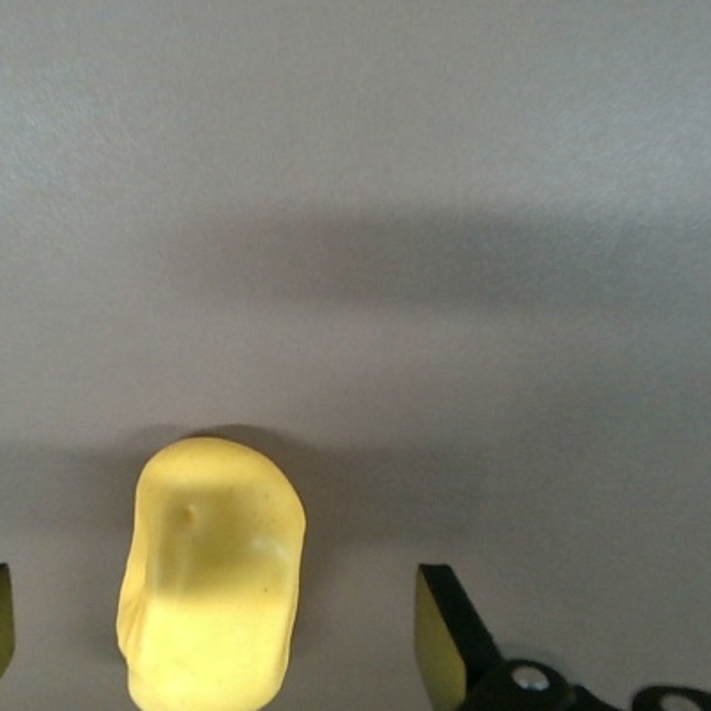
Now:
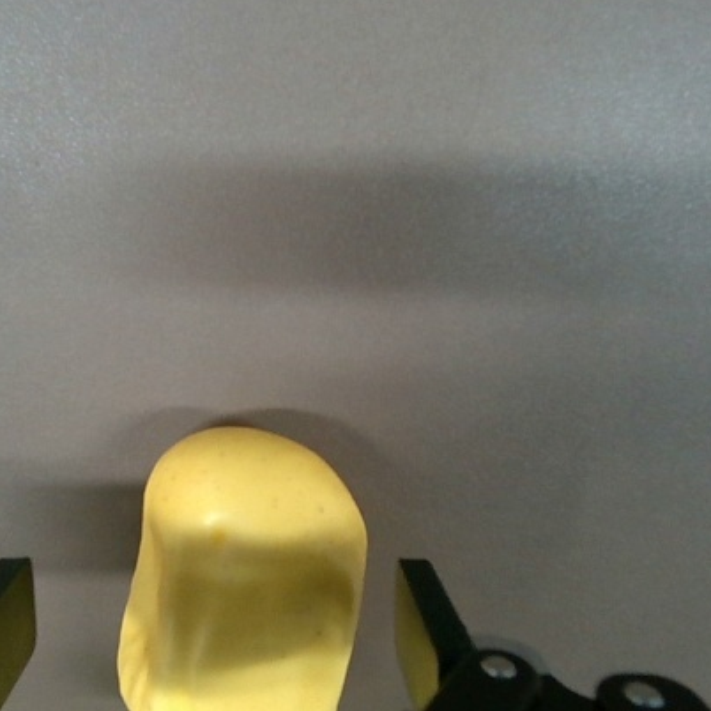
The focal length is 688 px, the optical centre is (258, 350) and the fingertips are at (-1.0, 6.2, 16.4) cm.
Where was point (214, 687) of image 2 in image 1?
[189, 632]
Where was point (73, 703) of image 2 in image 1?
[77, 664]
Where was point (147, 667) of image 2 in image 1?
[138, 622]
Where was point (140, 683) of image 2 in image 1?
[133, 634]
